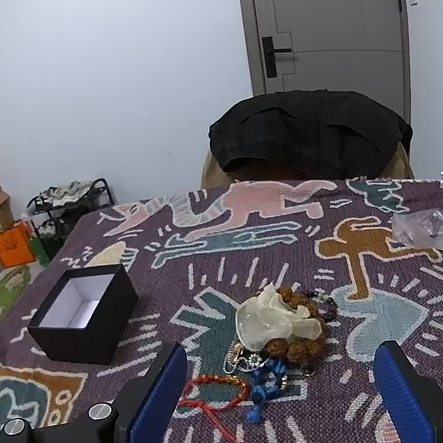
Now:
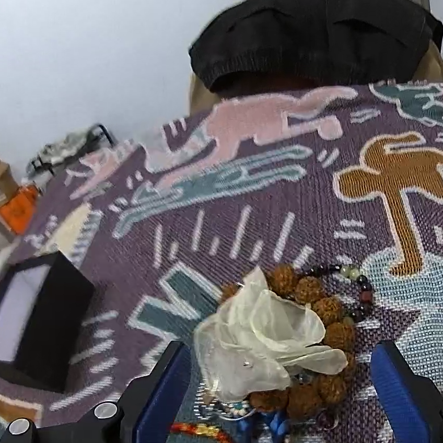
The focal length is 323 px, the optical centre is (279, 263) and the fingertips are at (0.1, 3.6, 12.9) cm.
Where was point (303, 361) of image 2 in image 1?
[298, 328]
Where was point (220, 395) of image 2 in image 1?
[248, 345]
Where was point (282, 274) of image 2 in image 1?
[284, 289]
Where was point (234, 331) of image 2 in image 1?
[260, 309]
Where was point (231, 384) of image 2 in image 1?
[257, 337]
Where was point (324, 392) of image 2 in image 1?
[308, 347]
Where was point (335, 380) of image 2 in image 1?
[314, 342]
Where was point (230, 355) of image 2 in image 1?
[256, 322]
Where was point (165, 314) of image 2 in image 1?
[200, 316]
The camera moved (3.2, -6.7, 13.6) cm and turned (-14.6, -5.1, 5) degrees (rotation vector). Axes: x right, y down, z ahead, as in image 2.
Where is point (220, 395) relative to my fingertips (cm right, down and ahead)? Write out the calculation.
In image 1: (248, 345)
Lens distortion: noticeable, but triangulation still works here
Without the rotation = (248, 345) rotated by (14.6, 5.1, -5) degrees = (281, 262)
Disparity in y = 262 - 395 = -133 px
Pixels from centre = 262 - 263 = -1 px
Depth = (focal length · move down - pixels from centre · move ahead) / disparity = (323 · (-6.7) - (-1) · 13.6) / (-133) = (-2164.1 - (-13.6)) / (-133) = -2150.5 / (-133) = 16.2 cm
Right of the camera ≈ -3.2 cm
Down from the camera ≈ 7.1 cm
Offset = (right, down, depth) - fingertips = (-3.2, 7.1, 16.2) - (0.1, 3.6, 12.9) = (-3.3, 3.5, 3.3) cm
Between the fingers? no
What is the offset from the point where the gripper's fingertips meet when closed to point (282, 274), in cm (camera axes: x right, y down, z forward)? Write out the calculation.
In image 1: (284, 289)
Lens distortion: small
Without the rotation = (284, 289) rotated by (14.6, 5.1, -5) degrees = (312, 204)
Disparity in y = 204 - 274 = -70 px
Pixels from centre = 204 - 263 = -59 px
Depth = (focal length · move down - pixels from centre · move ahead) / disparity = (323 · (-6.7) - (-59) · 13.6) / (-70) = (-2164.1 - (-802.4)) / (-70) = -1361.7 / (-70) = 19.5 cm
Right of the camera = (x - centre x) · depth / focal length = (282 - 279) · 19.5 / 323 = 0.2 cm
Down from the camera = (y - centre y) · depth / focal length = (274 - 263) · 19.5 / 323 = 0.7 cm
Offset = (right, down, depth) - fingertips = (0.2, 0.7, 19.5) - (0.1, 3.6, 12.9) = (0.1, -2.9, 6.6) cm
Between the fingers? no
